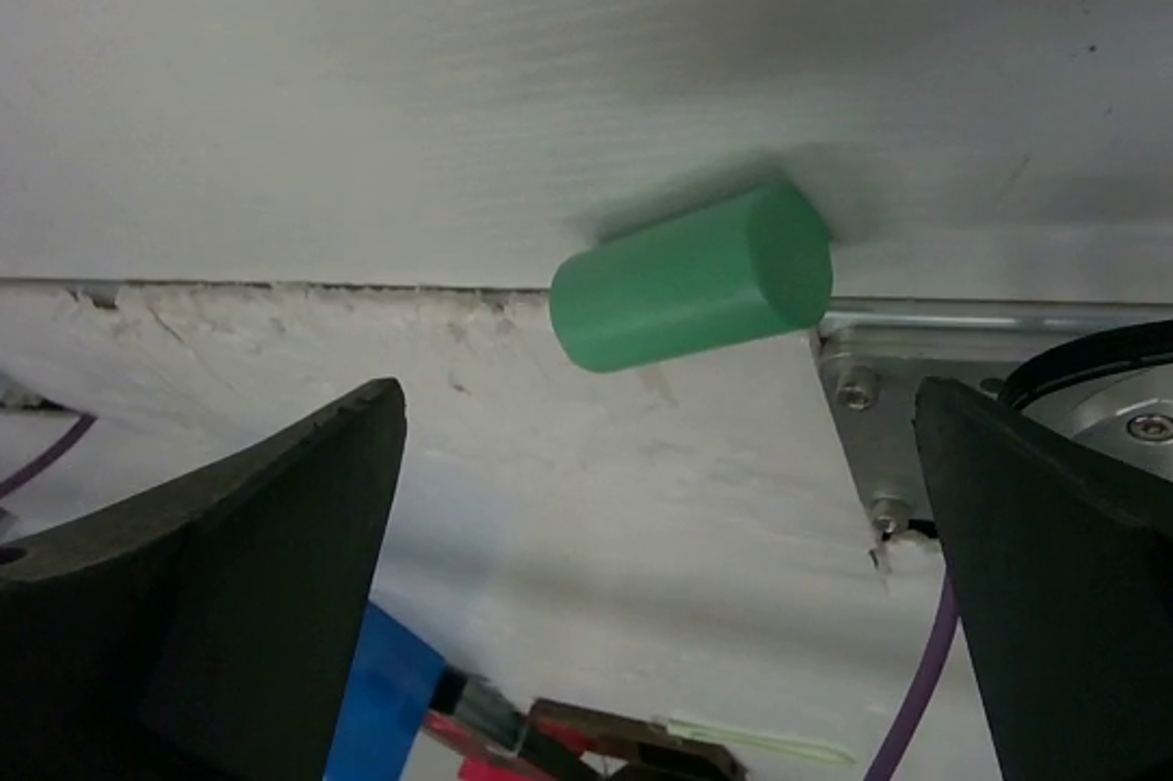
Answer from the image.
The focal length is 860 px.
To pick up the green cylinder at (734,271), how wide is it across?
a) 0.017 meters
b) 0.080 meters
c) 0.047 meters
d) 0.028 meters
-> d) 0.028 meters
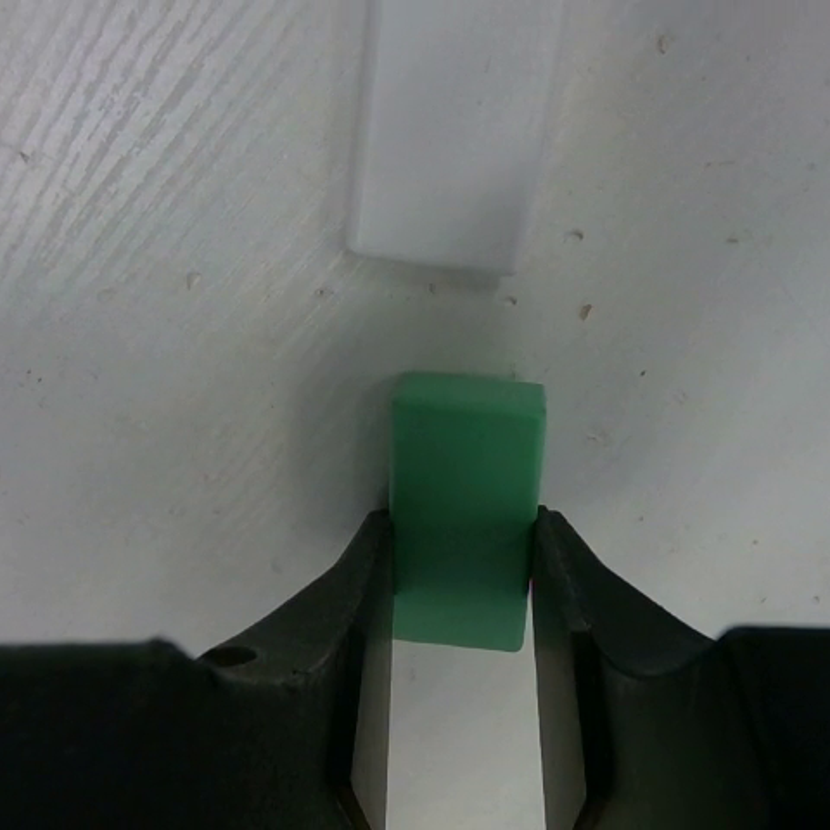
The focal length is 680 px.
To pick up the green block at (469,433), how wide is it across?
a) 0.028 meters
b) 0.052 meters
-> a) 0.028 meters
